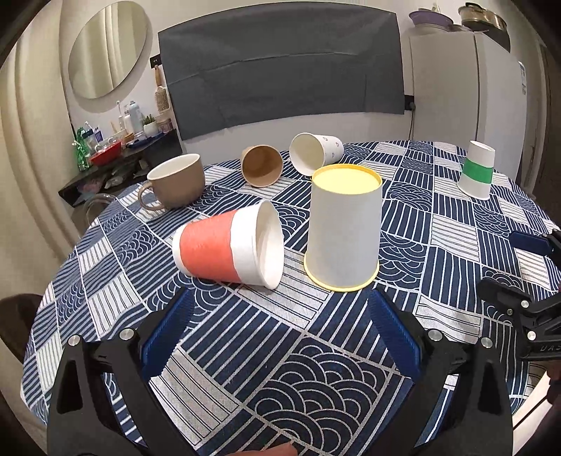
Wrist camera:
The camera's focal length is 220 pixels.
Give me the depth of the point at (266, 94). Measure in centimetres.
Roughly 84.2 centimetres.

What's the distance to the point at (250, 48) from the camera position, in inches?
Roughly 27.6 inches.

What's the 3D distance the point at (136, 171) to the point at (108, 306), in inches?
Roughly 32.5 inches.

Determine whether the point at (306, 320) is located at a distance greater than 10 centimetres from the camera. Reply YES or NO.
YES.

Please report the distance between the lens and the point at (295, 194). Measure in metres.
Roughly 0.328 metres.

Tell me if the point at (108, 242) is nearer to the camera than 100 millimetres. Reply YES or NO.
NO.

